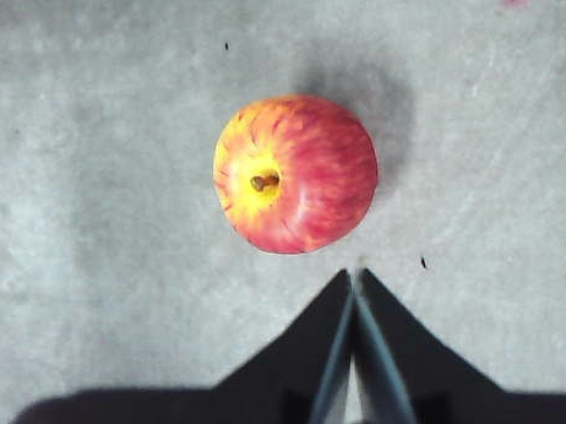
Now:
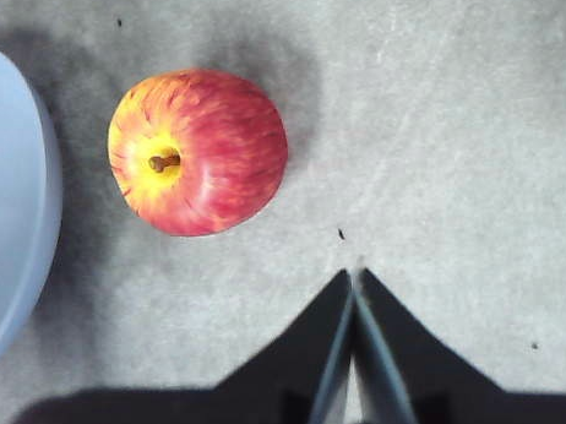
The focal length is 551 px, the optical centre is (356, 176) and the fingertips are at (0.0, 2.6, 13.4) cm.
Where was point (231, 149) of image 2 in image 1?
[328, 175]
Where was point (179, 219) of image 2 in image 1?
[274, 237]
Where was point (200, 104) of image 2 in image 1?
[303, 130]
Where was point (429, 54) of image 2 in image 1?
[526, 91]
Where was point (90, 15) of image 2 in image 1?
[199, 37]
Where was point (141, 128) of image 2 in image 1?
[247, 148]
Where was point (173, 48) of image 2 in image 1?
[274, 72]
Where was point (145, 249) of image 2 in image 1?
[233, 260]
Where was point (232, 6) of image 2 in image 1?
[333, 36]
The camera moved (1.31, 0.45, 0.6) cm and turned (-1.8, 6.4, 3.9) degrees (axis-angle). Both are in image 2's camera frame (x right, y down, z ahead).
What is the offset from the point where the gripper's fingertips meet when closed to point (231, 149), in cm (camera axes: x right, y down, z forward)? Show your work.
Match in image 1: (328, 175)
Lens distortion: small
Corrected for the turn = (328, 175) rotated by (1.8, -6.4, -3.9) degrees = (265, 162)
Shift in x = 265 − 231 = 34 px
Pixels from centre = 265 − 356 = -91 px
Depth = (focal length × move right − pixels from centre × move ahead) / shift = (551 × 1.31 − (-91) × 0.6) / 34 = (721.81 − (-54.6)) / 34 = 776.41 / 34 = 22.8 cm
Right of the camera = (x − centre x) × depth / focal length = (231 − 356) × 22.8 / 551 = -5.2 cm
Down from the camera = (y − centre y) × depth / focal length = (149 − 176) × 22.8 / 551 = -1.1 cm
From the fingertips = (right, down, depth) − fingertips = (-5.2, -1.1, 22.8) − (0.0, 2.6, 13.4) = (-5.2, -3.7, 9.4) cm
Between the fingers? no
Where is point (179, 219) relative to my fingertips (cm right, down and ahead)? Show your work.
Match in image 1: (274, 237)
Lens distortion: small
Corrected for the turn = (274, 237) rotated by (1.8, -6.4, -3.9) degrees = (214, 228)
Shift in x = 214 − 179 = 35 px
Pixels from centre = 214 − 356 = -142 px
Depth = (focal length × move right − pixels from centre × move ahead) / shift = (551 × 1.31 − (-142) × 0.6) / 35 = (721.81 − (-85.2)) / 35 = 807.01 / 35 = 23.1 cm
Right of the camera = (x − centre x) × depth / focal length = (179 − 356) × 23.1 / 551 = -7.4 cm
Down from the camera = (y − centre y) × depth / focal length = (219 − 176) × 23.1 / 551 = 1.8 cm
From the fingertips = (right, down, depth) − fingertips = (-7.4, 1.8, 23.1) − (0.0, 2.6, 13.4) = (-7.4, -0.8, 9.7) cm
Between the fingers? no
